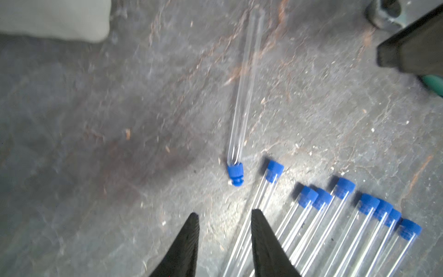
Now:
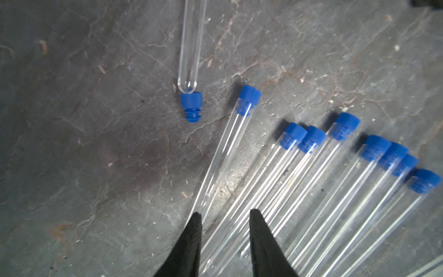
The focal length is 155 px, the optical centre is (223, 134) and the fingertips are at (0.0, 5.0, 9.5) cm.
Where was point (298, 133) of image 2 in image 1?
[312, 195]
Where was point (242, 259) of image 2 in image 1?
out of view
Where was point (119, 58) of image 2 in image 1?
[181, 141]
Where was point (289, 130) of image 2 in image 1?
[305, 192]
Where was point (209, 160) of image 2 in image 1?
[244, 217]
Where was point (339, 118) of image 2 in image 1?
[339, 181]
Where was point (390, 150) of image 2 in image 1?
[380, 206]
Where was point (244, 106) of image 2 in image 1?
[272, 176]
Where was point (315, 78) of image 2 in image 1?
[320, 151]
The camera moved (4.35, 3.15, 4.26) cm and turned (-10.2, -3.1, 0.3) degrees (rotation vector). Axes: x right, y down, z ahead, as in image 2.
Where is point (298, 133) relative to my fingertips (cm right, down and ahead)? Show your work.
Same point in image 1: (312, 195)
Lens distortion: small, but non-square pixels can throw off triangulation
Depth ≈ 12.4 cm
Right of the camera = (x − centre x) × depth ÷ focal length = (298 − 223) × 12.4 ÷ 155 = 6.0 cm
Down from the camera = (y − centre y) × depth ÷ focal length = (133 − 134) × 12.4 ÷ 155 = -0.1 cm
From the fingertips = (right, down, depth) − fingertips = (6.0, -0.1, 12.4) − (0.0, 5.0, 9.5) = (6.0, -5.1, 2.9) cm
Between the fingers? no
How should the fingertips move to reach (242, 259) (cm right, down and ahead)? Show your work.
Same point in image 1: out of view, so can't triangulate
Depth ≈ 15.7 cm
Right of the camera ≈ 1.9 cm
Down from the camera ≈ 11.9 cm
From the fingertips = (right, down, depth) − fingertips = (1.9, 11.9, 15.7) − (0.0, 5.0, 9.5) = (1.9, 6.9, 6.2) cm
Between the fingers? no
